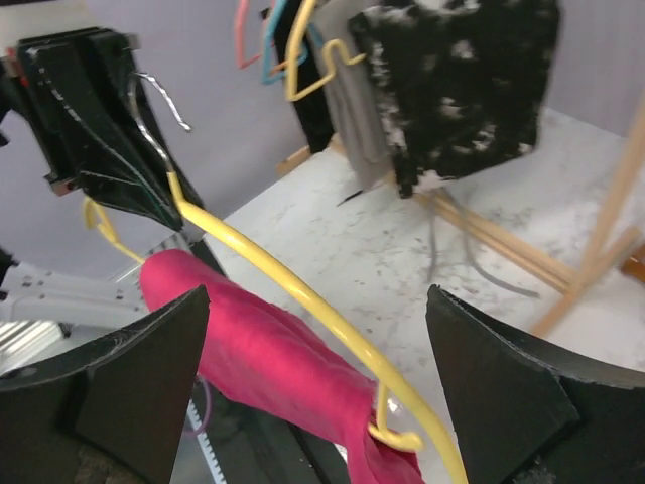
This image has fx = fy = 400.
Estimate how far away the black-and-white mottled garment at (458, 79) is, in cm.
48.0
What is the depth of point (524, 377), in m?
0.077
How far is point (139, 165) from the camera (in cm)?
24.0
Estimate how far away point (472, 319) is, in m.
0.107
